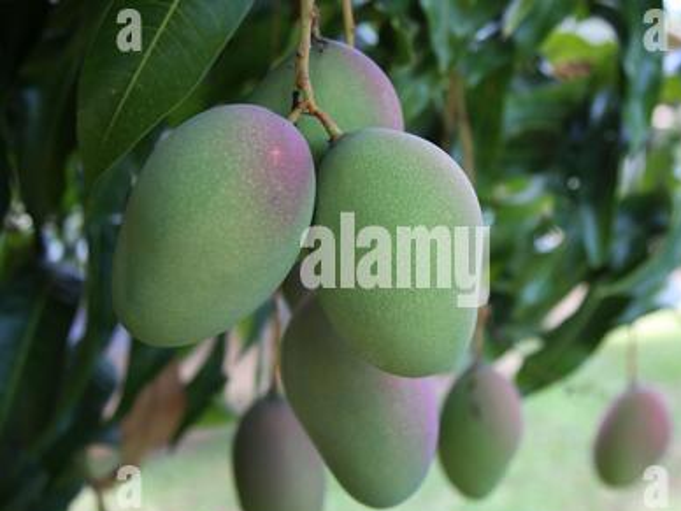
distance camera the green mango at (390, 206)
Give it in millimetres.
682 mm

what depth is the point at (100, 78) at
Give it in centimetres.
75.6 cm

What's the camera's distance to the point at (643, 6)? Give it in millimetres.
960 mm

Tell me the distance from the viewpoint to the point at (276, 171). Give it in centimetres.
68.0 cm

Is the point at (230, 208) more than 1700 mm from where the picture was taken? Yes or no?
No

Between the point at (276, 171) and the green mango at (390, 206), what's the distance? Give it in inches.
2.1 in

